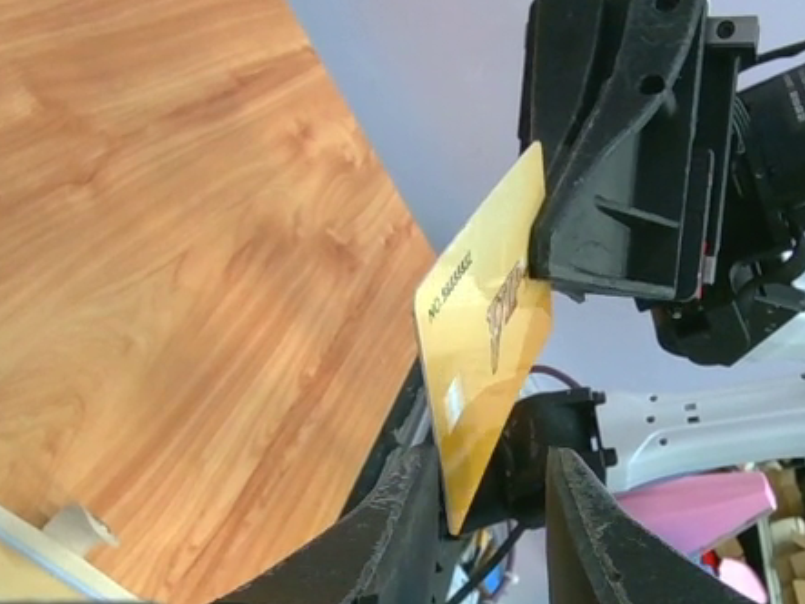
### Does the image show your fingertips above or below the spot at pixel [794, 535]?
Above

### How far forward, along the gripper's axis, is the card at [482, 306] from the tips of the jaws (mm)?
About 39mm

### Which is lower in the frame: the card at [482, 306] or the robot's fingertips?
The robot's fingertips

